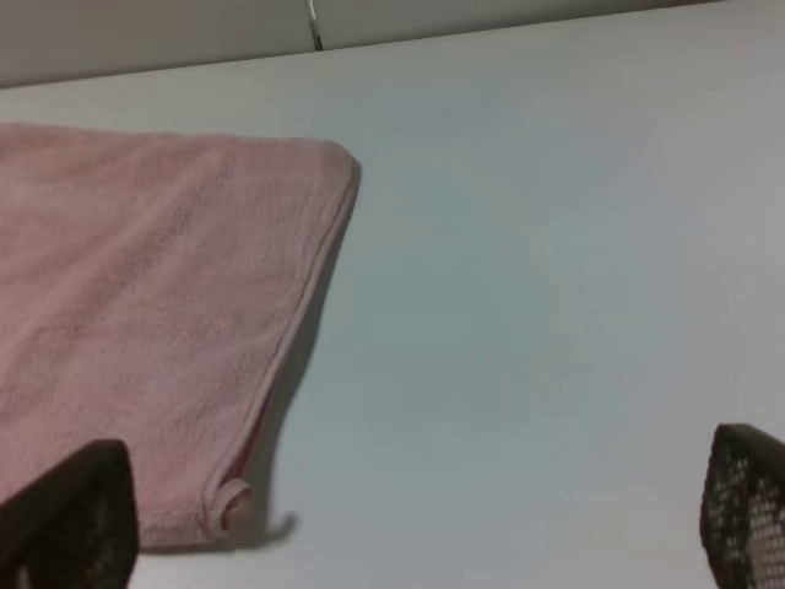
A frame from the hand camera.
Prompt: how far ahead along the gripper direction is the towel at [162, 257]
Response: 35.5 centimeters

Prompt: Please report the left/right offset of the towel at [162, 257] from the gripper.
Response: left: 15.0 centimeters

